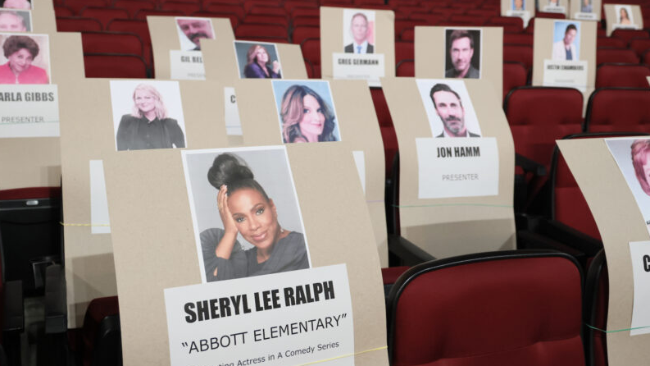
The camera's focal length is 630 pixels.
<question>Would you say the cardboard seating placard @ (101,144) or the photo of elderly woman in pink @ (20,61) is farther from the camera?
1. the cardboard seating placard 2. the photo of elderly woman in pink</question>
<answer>2</answer>
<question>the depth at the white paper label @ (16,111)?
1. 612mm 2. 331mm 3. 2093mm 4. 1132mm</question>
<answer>3</answer>
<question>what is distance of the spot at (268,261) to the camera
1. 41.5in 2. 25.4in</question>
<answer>1</answer>
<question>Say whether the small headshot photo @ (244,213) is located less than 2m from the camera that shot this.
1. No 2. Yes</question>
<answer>2</answer>
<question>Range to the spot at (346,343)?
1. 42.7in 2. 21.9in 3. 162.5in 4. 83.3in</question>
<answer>1</answer>
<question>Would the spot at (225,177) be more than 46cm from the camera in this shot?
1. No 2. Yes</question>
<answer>2</answer>
